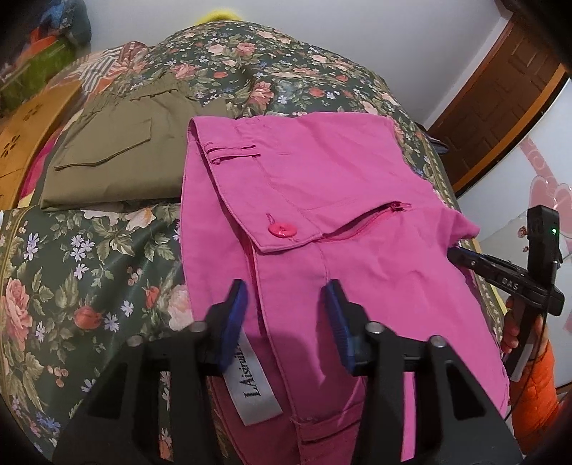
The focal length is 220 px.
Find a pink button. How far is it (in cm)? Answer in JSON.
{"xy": [281, 230], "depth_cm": 13.0}
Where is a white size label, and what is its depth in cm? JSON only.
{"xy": [251, 393], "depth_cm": 8.1}
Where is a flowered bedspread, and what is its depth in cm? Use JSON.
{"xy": [114, 296], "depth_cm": 11.9}
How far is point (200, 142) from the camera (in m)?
0.171
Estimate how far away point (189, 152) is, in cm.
17.5
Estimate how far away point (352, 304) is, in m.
0.095
